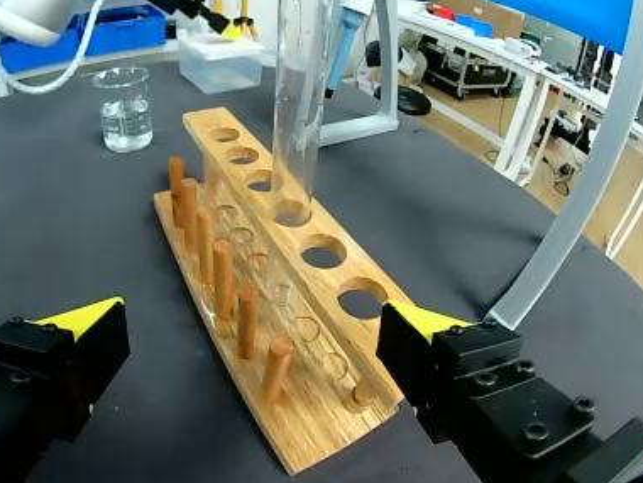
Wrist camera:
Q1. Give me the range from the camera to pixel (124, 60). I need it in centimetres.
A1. Somewhere near 157.8 centimetres.

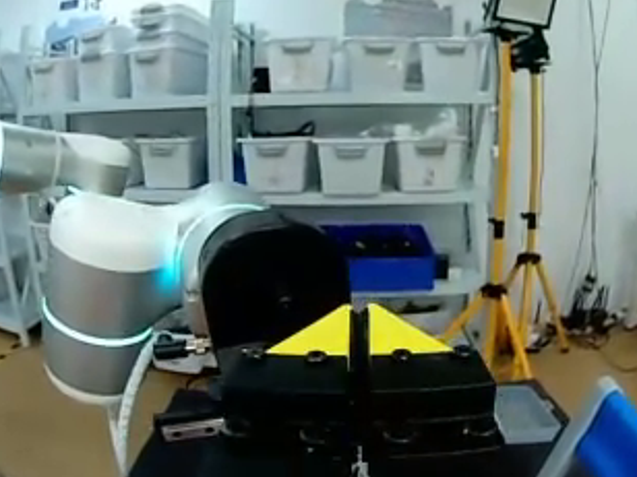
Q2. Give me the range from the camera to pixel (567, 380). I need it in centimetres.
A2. Somewhere near 184.1 centimetres.

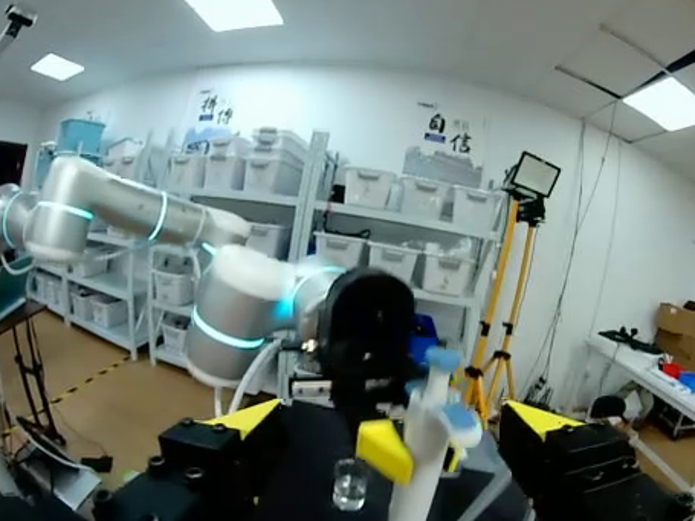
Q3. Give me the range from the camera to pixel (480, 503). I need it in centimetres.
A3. Somewhere near 34.9 centimetres.

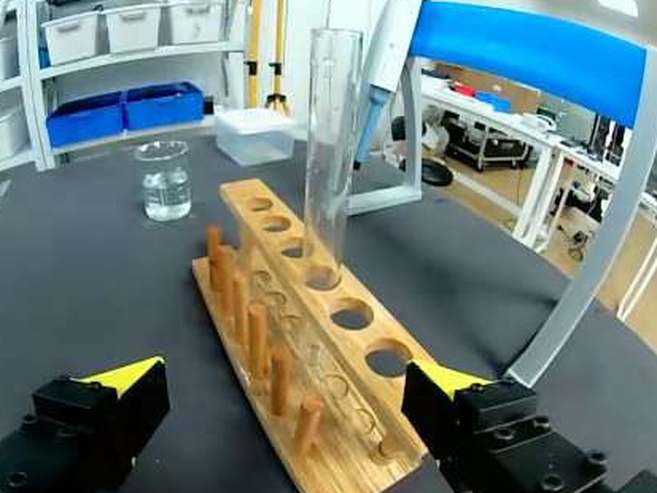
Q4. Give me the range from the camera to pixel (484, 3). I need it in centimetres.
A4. Somewhere near 288.9 centimetres.

